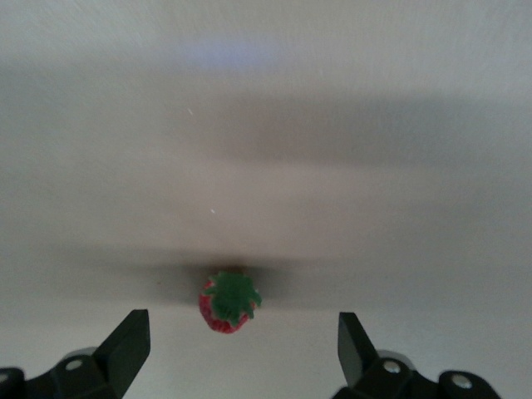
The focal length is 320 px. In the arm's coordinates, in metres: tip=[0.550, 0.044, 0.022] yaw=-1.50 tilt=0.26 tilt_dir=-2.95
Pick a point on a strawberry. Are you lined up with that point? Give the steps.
Strawberry: pixel (229, 298)
Spot straight below the gripper: (247, 308)
Error right in the picture ≈ -0.009 m
Error up in the picture ≈ 0.005 m
Picture right, in the arm's axes = (cos(yaw), sin(yaw)) = (cos(-1.50), sin(-1.50)) = (0.071, -0.997)
Picture up, in the arm's axes = (-sin(yaw), cos(yaw)) = (0.997, 0.071)
Move = error right × picture right + error up × picture up = -0.009 × (0.071, -0.997) + 0.005 × (0.997, 0.071) = (0.004, 0.009) m
New position = tip + move = (0.550, 0.044) + (0.004, 0.009) = (0.554, 0.053) m
Length of the move = √(0.004² + 0.009²) = 0.010 m
Lined up (within 0.02 m)? 0.010 < 0.02, so yes
